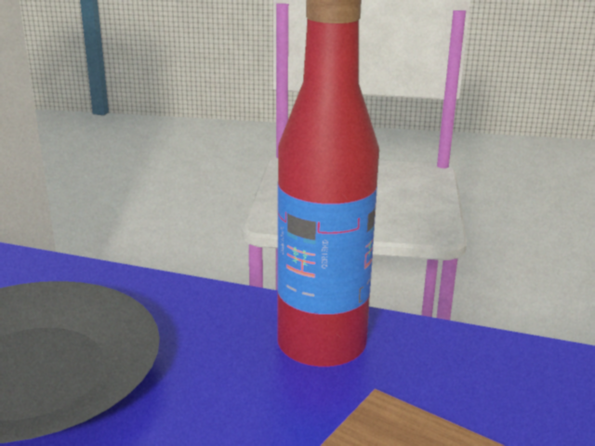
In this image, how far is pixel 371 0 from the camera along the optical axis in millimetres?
1670

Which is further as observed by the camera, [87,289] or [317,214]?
[87,289]

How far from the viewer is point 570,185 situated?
112.65 inches

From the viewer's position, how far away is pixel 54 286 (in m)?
0.54

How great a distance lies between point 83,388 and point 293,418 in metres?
0.13

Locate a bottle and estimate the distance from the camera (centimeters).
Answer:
(326, 197), 44.2 centimeters

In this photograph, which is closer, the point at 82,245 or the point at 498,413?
the point at 498,413

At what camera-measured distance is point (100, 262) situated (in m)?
0.61

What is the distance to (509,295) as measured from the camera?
86.05 inches

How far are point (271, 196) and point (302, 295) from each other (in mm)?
1191

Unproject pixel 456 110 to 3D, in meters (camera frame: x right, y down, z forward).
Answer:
(0.675, -0.478, 3.299)

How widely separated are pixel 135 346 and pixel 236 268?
1.80 m

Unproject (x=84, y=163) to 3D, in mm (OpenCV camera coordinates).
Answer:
(-816, -229, 2982)

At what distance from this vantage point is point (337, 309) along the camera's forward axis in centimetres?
47.8

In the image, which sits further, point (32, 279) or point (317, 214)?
point (32, 279)

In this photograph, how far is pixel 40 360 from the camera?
1.611 feet

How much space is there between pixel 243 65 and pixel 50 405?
2972 millimetres

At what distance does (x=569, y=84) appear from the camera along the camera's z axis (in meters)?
3.19
